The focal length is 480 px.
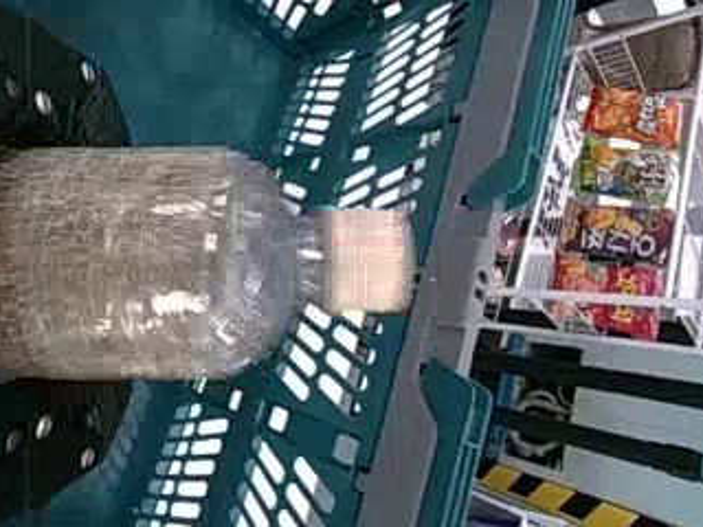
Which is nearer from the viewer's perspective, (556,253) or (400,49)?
(400,49)

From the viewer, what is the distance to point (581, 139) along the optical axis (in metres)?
1.292

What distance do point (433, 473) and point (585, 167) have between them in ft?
4.075

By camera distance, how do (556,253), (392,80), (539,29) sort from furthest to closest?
(556,253), (392,80), (539,29)

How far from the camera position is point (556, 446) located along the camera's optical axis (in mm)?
1840

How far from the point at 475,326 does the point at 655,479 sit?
5.893 feet

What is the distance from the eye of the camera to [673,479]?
1580 mm

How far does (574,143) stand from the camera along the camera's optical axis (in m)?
1.269

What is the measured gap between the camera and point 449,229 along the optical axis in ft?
0.757

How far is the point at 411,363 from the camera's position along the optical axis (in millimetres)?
216

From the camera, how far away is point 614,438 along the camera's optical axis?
127.1cm

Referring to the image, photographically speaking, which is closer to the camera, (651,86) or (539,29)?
(539,29)

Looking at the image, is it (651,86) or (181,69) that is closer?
(181,69)

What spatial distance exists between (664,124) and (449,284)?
132.8 cm

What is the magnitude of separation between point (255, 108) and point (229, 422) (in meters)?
0.255

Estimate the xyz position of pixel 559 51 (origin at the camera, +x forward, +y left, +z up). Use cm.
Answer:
(24.5, -10.3, 10.6)

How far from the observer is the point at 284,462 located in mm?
249

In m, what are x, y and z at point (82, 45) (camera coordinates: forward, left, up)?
(0.303, 0.180, 0.147)

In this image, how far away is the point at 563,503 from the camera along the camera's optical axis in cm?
169.1

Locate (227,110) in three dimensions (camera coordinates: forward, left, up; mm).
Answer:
(380, 101, 124)

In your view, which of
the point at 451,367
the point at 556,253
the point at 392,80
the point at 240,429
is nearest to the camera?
the point at 451,367

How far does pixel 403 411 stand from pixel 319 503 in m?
0.064

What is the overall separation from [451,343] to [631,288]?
1.089m
